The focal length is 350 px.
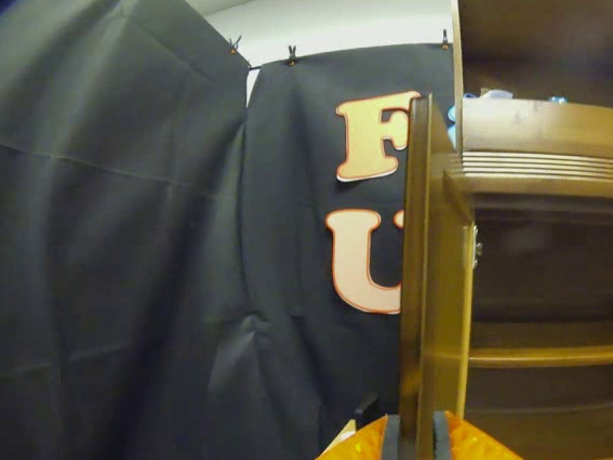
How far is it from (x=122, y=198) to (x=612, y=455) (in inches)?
45.31

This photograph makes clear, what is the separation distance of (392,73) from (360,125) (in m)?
0.27

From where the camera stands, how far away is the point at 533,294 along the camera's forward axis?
0.60m

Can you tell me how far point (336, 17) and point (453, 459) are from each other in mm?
1851

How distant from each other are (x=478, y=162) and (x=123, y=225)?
2.240 feet

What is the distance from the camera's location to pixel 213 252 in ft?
3.07

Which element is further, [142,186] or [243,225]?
[243,225]

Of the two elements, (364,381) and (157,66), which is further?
(364,381)

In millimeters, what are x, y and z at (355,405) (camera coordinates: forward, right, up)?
(970, 121, -631)

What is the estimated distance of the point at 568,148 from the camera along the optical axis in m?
0.33

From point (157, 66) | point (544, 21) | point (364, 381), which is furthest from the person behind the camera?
point (364, 381)

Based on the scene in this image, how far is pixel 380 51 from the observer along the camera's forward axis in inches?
44.22

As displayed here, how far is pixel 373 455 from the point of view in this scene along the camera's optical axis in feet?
0.30

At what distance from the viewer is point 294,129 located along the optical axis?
1141 mm

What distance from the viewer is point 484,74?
763 millimetres

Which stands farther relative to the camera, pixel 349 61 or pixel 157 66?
pixel 349 61

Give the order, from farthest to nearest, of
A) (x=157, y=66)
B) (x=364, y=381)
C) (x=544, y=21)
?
1. (x=364, y=381)
2. (x=157, y=66)
3. (x=544, y=21)

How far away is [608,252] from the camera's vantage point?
524 mm

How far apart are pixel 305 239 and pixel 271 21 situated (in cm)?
145.7

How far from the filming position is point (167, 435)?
650 millimetres

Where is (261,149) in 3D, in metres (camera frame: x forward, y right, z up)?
(1.112, -0.160, 0.294)

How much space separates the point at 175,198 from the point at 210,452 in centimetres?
74.2

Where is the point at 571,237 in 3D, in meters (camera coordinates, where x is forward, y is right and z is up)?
(0.566, 0.544, -0.008)
